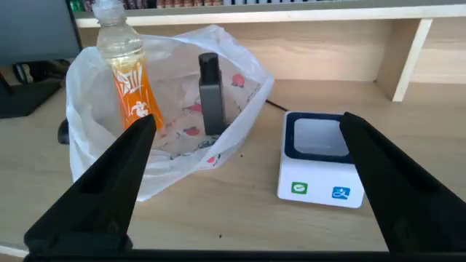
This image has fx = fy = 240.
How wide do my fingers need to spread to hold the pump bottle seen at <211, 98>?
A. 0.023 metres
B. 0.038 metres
B

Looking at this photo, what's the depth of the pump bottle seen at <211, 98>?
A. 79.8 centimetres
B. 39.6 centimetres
B

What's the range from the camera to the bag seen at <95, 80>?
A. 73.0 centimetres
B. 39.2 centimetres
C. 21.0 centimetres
B

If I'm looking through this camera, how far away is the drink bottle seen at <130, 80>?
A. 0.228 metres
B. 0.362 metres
B

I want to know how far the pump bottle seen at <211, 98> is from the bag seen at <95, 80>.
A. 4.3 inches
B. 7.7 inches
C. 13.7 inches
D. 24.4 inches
B

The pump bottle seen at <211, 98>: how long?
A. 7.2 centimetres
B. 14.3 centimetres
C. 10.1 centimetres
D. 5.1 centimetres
B

